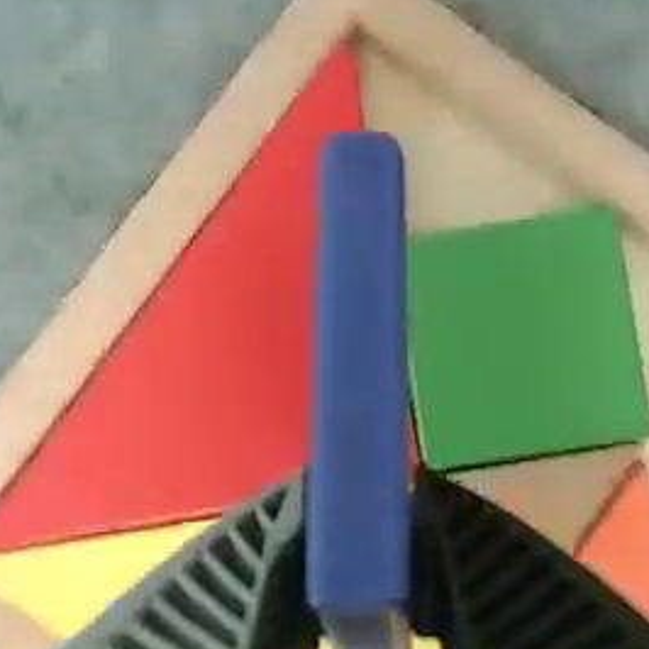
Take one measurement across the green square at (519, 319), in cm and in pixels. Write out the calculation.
True size ≈ 3.7 cm
Endpoints: (505, 222), (540, 458)
Size in the image = √((540 − 505)² + (458 − 222)²) = 239 px
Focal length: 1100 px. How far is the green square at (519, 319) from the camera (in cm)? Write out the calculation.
Depth = focal length × true size ÷ size in the image = 1100 × 3.7 ÷ 239 = 17.0 cm
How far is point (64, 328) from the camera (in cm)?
16.7
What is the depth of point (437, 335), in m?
0.167
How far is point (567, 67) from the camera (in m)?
0.181
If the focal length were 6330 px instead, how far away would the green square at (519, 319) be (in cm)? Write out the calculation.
Depth = focal length × true size ÷ size in the image = 6330 × 3.7 ÷ 239 = 98.0 cm
